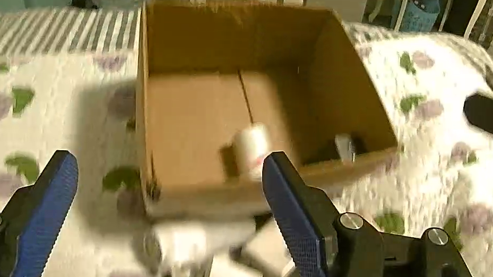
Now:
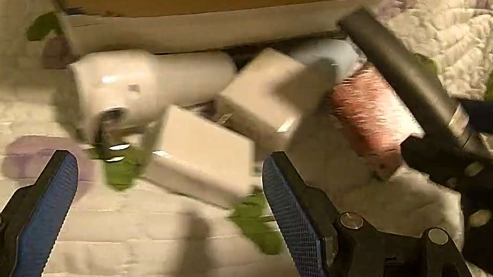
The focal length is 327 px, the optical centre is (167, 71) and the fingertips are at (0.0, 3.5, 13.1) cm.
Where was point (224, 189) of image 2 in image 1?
out of view
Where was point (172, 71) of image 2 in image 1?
[216, 233]
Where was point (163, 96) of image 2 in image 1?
[209, 249]
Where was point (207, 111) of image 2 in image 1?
[235, 254]
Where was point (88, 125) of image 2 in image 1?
[162, 269]
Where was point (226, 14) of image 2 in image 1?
[254, 194]
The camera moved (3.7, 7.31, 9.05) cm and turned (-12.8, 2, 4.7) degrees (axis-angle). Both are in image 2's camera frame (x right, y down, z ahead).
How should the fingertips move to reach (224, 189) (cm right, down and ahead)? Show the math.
Same point in image 1: out of view, so can't triangulate
Estimated depth ~ 14.8 cm
Right of the camera ~ 2.8 cm
Down from the camera ~ 5.6 cm
Offset = (right, down, depth) - fingertips = (2.8, 5.6, 14.8) - (0.0, 3.5, 13.1) = (2.8, 2.1, 1.7) cm
Between the fingers? no
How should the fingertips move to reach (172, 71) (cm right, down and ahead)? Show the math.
Same point in image 1: (216, 233)
Lens distortion: too large to triangulate
Estimated depth ~ 17.3 cm
Right of the camera = (x - centre x) * depth / focal length = (172 - 167) * 17.3 / 327 = 0.3 cm
Down from the camera = (y - centre y) * depth / focal length = (71 - 71) * 17.3 / 327 = 0.0 cm
Offset = (right, down, depth) - fingertips = (0.3, 0.0, 17.3) - (0.0, 3.5, 13.1) = (0.3, -3.5, 4.2) cm
Between the fingers? no
